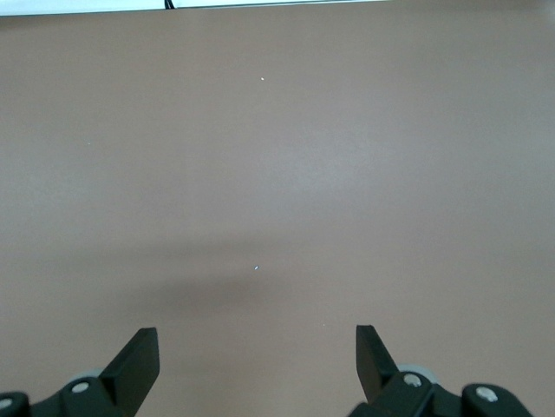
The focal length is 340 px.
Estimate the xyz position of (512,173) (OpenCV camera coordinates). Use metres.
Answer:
(0.439, -0.069, 0.626)

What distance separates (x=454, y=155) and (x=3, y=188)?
83.7cm

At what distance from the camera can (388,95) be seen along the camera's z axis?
61.8 centimetres

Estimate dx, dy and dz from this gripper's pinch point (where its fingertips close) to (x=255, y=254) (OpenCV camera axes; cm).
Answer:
(-3.4, 2.2, 46.1)

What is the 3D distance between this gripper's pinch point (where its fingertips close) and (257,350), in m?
0.505

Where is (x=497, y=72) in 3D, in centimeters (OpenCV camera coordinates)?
(40.5, -25.6, 61.9)

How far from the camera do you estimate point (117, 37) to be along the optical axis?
0.609 meters

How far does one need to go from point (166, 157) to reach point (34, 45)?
1.030ft

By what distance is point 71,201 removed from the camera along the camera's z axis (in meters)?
0.614

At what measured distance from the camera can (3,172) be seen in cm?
61.1

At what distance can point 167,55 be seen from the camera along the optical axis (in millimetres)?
611

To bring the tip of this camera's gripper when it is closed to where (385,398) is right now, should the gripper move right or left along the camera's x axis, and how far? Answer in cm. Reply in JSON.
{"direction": "right", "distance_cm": 4.2}

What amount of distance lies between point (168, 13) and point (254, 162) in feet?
1.030

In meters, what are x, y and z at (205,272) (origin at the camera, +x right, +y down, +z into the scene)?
(-0.137, 0.116, 0.623)

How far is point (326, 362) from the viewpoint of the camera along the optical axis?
62.8 cm

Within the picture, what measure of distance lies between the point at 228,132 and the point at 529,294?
2.126 feet

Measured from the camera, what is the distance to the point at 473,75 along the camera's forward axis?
24.36 inches

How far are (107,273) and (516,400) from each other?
65.2 cm

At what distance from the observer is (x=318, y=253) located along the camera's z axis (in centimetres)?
62.7

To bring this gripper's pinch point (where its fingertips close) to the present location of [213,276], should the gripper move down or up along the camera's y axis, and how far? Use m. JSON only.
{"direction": "down", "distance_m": 0.064}

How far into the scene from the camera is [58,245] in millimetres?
614

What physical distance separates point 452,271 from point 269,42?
0.548 metres
